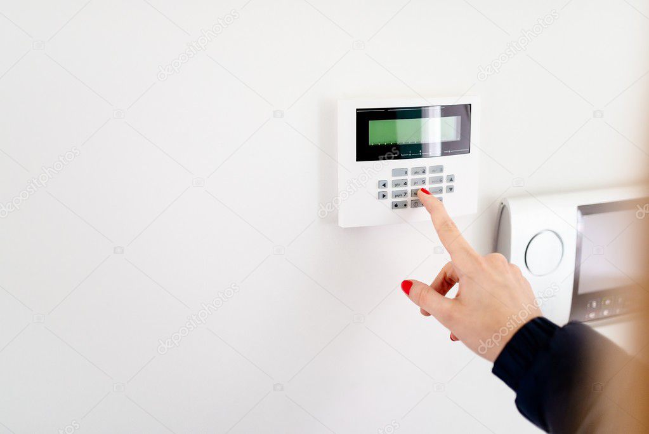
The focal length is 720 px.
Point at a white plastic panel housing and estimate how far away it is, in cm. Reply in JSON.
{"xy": [375, 171], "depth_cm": 78.3}
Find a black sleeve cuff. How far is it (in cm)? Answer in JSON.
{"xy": [523, 351], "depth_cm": 65.2}
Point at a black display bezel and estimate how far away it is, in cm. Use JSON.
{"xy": [411, 148], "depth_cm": 78.7}
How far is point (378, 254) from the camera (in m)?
0.843
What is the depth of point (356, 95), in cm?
78.8
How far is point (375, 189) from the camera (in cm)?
78.8
